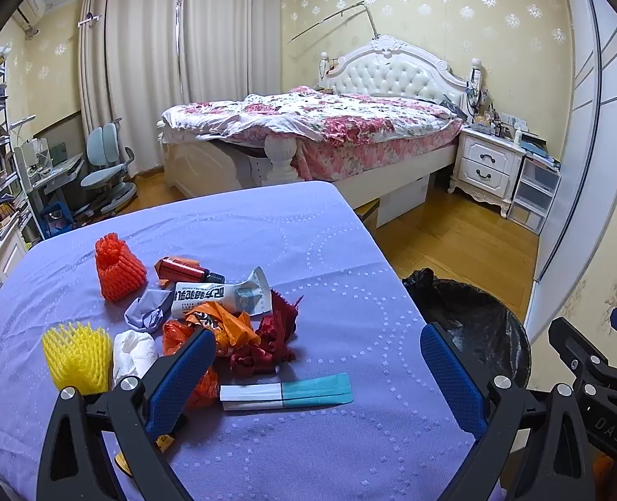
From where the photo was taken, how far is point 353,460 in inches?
4.85

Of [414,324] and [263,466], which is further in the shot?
[414,324]

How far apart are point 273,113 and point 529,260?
163.8 cm

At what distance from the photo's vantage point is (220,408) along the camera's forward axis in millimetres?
156

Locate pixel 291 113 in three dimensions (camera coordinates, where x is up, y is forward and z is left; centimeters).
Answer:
(50.5, 85.7, 6.6)

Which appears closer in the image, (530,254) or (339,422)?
(339,422)

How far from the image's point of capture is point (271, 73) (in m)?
2.754

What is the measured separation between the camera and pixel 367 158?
99.1 cm

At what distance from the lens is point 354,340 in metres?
0.201

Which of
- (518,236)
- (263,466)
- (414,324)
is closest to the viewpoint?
(263,466)

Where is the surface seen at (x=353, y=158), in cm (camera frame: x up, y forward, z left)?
(35.0, 93.4, -17.2)

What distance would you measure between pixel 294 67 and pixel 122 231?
3541 millimetres

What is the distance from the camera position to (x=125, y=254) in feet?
0.763

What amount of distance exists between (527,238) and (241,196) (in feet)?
6.161

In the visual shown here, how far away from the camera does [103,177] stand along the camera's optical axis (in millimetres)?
1587

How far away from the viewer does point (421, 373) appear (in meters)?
0.170

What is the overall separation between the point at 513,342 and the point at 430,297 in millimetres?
179

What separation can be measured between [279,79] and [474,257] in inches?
122.99

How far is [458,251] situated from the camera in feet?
4.070

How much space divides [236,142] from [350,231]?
0.648m

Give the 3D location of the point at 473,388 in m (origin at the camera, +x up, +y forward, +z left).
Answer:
(-0.044, 0.061, -0.052)

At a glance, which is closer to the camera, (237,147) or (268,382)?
(268,382)

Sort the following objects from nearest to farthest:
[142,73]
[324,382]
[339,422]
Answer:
[339,422] → [324,382] → [142,73]
